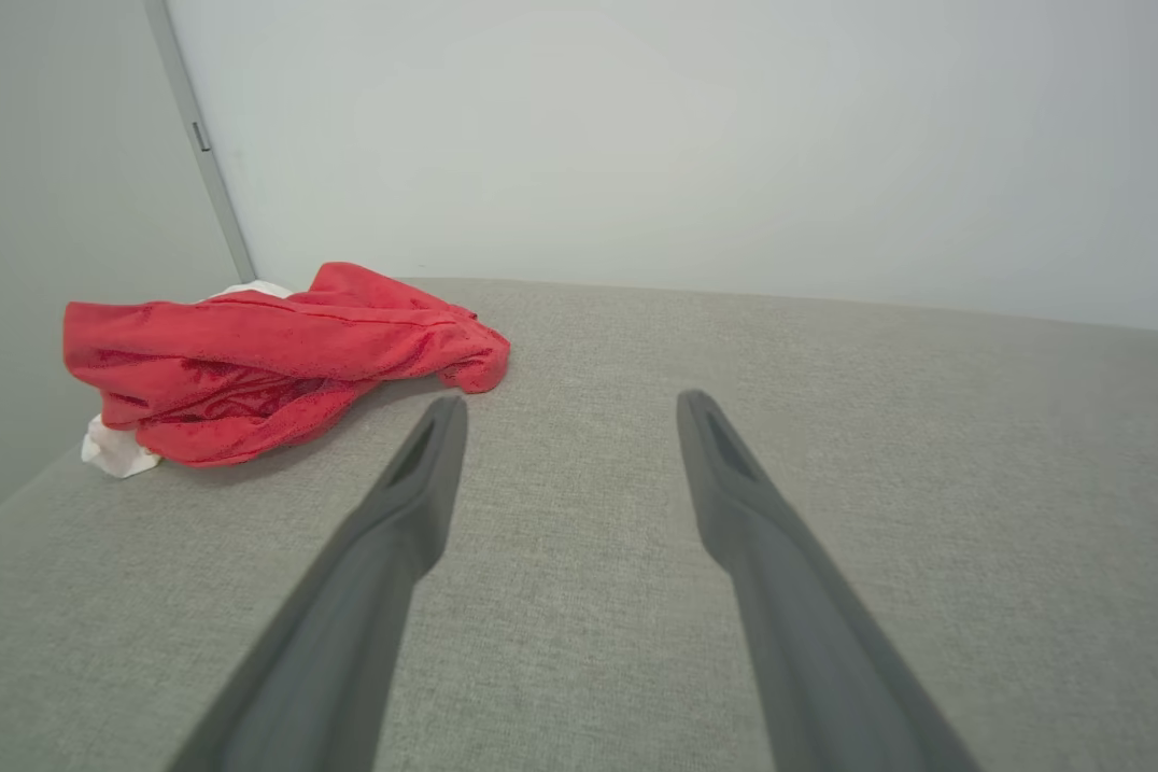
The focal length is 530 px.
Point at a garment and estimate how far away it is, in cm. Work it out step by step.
Location: (234, 373)
Edge pixels: (278, 298), (300, 442)
Size in pixels = √((300 − 278)² + (442 − 298)²) = 146 px
Physical size ≈ 7.8 cm
Distance from the camera = focal length × physical size / size in pixels = 530 × 7.8 / 146 = 28.3 cm
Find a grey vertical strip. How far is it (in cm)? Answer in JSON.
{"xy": [224, 211], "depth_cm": 71.0}
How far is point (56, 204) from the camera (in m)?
0.501
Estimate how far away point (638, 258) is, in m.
0.672
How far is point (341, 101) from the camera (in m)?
0.630
